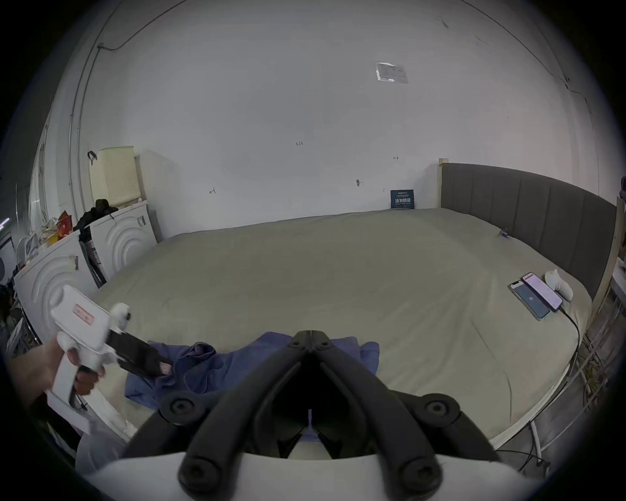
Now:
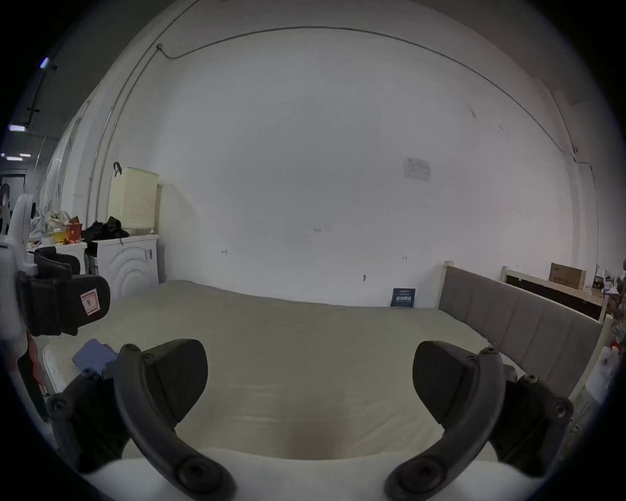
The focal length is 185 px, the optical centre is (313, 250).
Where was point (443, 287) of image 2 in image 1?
[442, 185]
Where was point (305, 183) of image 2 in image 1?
[277, 103]
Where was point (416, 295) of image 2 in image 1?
[415, 196]
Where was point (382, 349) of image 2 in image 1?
[386, 237]
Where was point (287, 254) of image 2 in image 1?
[274, 174]
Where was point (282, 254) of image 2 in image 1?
[269, 175]
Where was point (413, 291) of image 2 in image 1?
[411, 192]
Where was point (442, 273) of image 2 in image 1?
[438, 171]
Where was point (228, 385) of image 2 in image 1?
[224, 293]
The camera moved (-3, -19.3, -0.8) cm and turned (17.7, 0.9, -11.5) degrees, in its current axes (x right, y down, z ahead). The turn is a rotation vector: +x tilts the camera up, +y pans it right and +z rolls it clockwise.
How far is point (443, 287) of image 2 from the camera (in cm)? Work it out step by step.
In image 1: (442, 185)
Lens distortion: too large to triangulate
Depth ≈ 106.2 cm
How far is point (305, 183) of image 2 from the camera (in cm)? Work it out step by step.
In image 1: (277, 103)
Lens distortion: too large to triangulate
Depth ≈ 113.4 cm
